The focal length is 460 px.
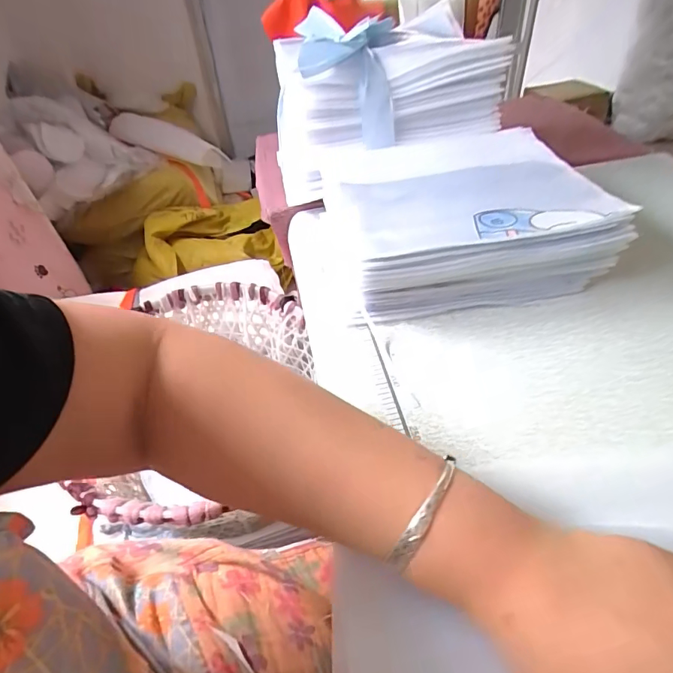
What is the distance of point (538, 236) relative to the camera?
370 mm

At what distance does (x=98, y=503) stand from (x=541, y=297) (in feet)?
1.81

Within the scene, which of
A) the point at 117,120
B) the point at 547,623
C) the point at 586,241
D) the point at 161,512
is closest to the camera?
the point at 547,623

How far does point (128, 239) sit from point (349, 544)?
1.73 meters

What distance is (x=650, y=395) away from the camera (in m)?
0.34

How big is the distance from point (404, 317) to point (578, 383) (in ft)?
0.49

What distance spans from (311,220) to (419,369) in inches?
11.36

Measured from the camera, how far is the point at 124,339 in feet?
0.78

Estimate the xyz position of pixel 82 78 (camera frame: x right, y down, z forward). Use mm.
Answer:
(-987, -1002, 1780)

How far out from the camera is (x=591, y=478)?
0.29m

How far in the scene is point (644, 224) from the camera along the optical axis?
0.50 metres

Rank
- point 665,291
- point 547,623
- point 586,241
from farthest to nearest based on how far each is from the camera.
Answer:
point 665,291 > point 586,241 > point 547,623

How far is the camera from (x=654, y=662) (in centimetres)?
17.8

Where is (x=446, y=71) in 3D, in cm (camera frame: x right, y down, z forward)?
(11.7, -28.2, 48.9)

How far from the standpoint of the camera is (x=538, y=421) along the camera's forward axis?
1.072 ft

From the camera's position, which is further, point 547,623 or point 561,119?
point 561,119

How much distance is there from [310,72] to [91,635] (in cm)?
50.7

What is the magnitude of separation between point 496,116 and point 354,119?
164 mm

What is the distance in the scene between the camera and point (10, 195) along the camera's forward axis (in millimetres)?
1236

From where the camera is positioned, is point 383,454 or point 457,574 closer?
point 457,574

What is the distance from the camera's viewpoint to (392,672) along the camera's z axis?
21.8 cm

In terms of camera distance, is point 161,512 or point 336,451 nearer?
point 336,451

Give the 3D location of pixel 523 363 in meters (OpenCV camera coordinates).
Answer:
(0.151, 0.021, 0.370)
